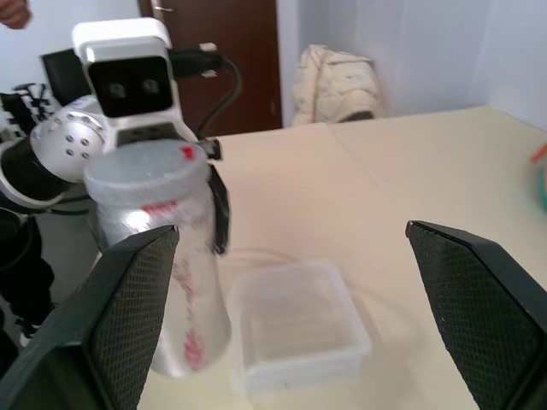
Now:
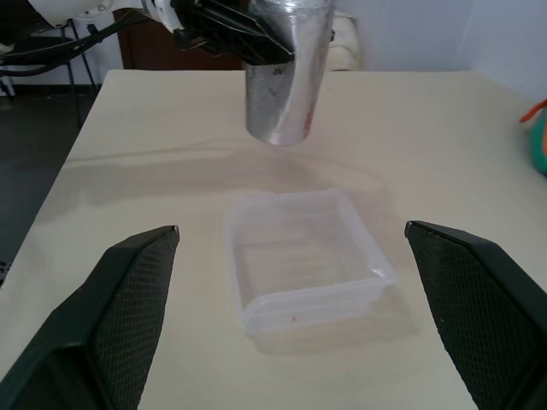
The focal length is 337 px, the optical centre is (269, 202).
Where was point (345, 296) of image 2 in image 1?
[332, 362]
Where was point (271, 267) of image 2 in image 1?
[271, 332]
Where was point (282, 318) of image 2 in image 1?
[276, 382]
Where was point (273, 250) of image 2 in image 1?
[274, 316]
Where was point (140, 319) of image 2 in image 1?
on the gripper
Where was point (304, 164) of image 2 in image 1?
[310, 225]
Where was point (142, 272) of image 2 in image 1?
on the gripper
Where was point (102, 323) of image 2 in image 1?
on the gripper
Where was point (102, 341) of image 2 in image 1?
on the gripper
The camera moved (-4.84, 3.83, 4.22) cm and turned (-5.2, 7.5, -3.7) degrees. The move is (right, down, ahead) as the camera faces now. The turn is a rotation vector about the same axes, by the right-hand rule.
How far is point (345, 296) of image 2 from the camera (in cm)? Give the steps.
In image 1: (332, 362)
Lens distortion: small
Without the rotation = (332, 362) rotated by (5.2, -7.5, 3.7) degrees = (277, 326)
Shift in x = 277 - 345 = -68 px
Pixels from centre = 277 - 269 = 8 px
Depth = (focal length * move right - pixels from centre * move ahead) / shift = (337 * (-4.84) - 8 * 4.22) / (-68) = (-1631.08 - 33.76) / (-68) = -1664.84 / (-68) = 24.5 cm
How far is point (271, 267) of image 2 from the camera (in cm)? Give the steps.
In image 1: (271, 332)
Lens distortion: small
Without the rotation = (271, 332) rotated by (5.2, -7.5, 3.7) degrees = (220, 297)
Shift in x = 220 - 271 = -51 px
Pixels from centre = 220 - 269 = -49 px
Depth = (focal length * move right - pixels from centre * move ahead) / shift = (337 * (-4.84) - (-49) * 4.22) / (-51) = (-1631.08 - (-206.78)) / (-51) = -1424.3 / (-51) = 27.9 cm
